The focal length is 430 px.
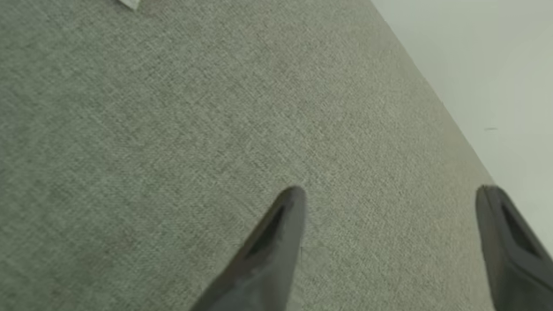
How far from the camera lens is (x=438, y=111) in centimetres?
38.9

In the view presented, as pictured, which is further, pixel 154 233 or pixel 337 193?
pixel 337 193

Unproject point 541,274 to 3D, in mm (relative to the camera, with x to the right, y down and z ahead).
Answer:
(48, 22, 70)

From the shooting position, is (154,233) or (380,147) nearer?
(154,233)

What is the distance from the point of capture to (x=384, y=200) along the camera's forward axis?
0.786 feet

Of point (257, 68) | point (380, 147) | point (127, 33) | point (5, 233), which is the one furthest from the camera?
point (380, 147)

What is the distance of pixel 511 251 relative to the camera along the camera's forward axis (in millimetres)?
77

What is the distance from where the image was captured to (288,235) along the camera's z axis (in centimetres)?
9.5

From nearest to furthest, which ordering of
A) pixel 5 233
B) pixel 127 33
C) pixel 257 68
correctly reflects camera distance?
pixel 5 233 → pixel 127 33 → pixel 257 68

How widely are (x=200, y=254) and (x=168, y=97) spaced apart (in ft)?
0.196

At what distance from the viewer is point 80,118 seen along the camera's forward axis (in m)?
0.154

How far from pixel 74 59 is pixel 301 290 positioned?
117 mm

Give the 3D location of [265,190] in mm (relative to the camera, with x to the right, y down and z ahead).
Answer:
(-4, 15, 188)

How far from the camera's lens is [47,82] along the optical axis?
151mm

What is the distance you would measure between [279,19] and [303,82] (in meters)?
0.039

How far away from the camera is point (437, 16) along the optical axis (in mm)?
540

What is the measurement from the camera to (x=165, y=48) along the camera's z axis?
7.19 inches

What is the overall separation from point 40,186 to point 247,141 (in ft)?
0.249

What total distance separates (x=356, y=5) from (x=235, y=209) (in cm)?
23.4

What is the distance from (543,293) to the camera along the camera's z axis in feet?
0.222

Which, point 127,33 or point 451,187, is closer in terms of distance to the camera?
point 127,33

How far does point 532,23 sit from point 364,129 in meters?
0.401

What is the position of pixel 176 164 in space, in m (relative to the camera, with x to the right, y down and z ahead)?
(-0.035, 0.003, 0.168)
